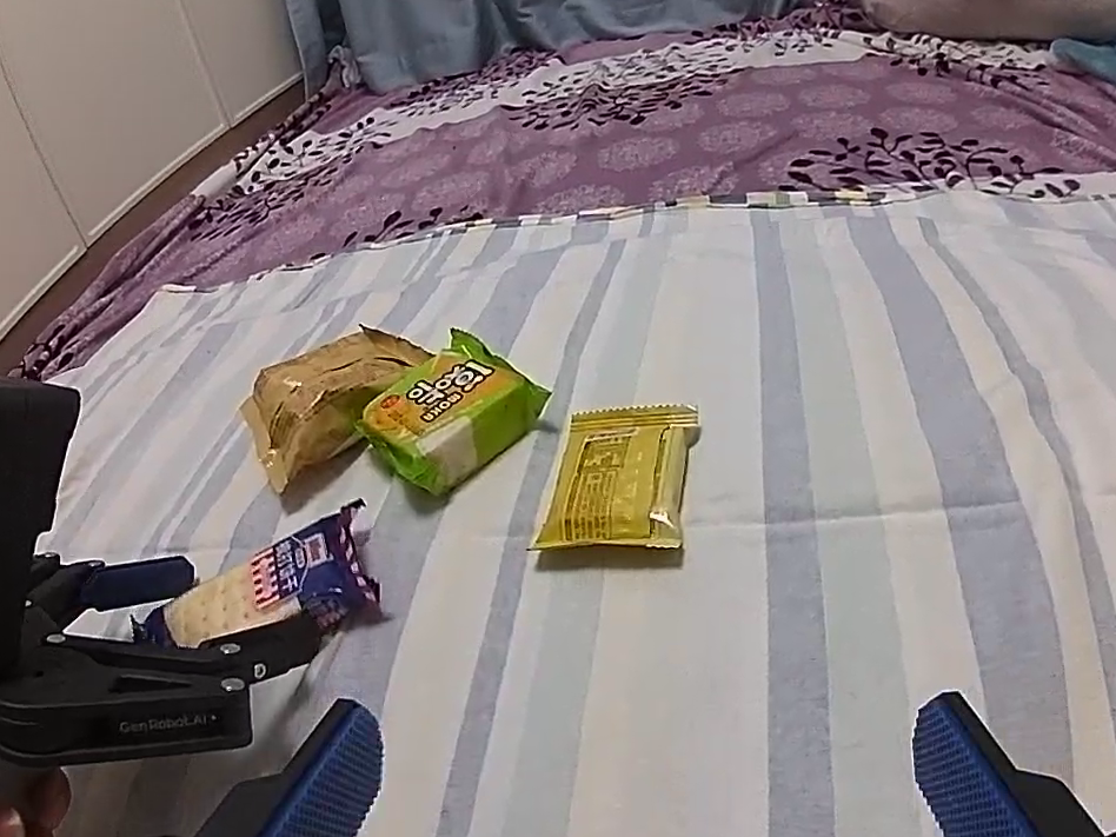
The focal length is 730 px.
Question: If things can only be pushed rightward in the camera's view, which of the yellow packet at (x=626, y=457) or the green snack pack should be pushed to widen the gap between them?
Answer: the yellow packet

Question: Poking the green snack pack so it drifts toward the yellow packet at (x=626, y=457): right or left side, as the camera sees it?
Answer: left

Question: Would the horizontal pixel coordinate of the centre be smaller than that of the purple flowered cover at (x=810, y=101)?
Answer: yes

